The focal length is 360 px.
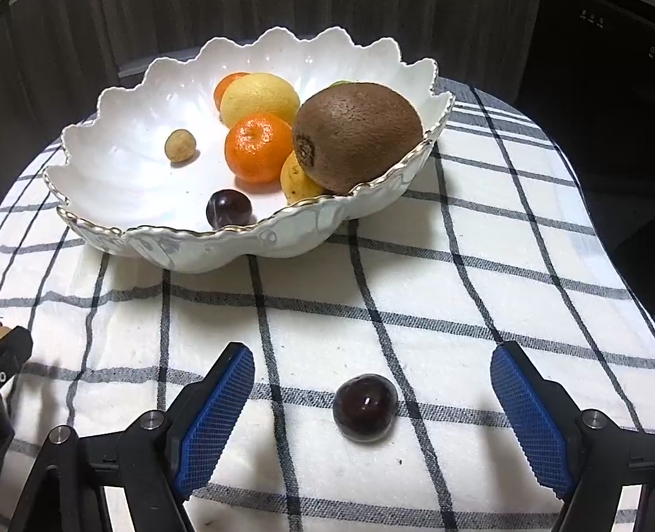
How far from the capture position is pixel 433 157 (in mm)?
266

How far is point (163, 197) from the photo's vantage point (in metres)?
0.242

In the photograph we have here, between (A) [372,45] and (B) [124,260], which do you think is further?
(A) [372,45]

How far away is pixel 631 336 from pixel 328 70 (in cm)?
32.4

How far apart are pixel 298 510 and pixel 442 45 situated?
83.4cm

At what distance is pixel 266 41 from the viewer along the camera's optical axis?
30.6cm

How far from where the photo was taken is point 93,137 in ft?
0.760

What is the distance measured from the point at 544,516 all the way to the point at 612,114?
0.556 m

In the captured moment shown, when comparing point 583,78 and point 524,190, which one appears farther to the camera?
point 583,78

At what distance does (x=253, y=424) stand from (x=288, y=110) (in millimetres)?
208

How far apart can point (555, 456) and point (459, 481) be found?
0.078 meters

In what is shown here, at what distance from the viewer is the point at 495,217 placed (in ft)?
0.725

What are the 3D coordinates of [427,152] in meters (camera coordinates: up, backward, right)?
(0.054, -0.161, 0.047)

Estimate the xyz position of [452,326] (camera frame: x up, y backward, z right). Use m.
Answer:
(-0.032, -0.173, 0.063)

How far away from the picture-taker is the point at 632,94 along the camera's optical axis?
322 millimetres

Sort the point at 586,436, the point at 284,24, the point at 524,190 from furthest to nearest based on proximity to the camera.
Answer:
the point at 284,24 > the point at 524,190 > the point at 586,436

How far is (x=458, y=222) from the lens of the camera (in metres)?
0.220

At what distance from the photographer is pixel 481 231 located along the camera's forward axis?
213mm

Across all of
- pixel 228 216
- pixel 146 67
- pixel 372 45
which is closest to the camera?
pixel 228 216

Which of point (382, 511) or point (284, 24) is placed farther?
point (284, 24)

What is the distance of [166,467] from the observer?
6.6 centimetres

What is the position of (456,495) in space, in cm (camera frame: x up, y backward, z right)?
(-9.6, -12.0, 5.0)

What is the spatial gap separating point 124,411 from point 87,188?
0.149 m
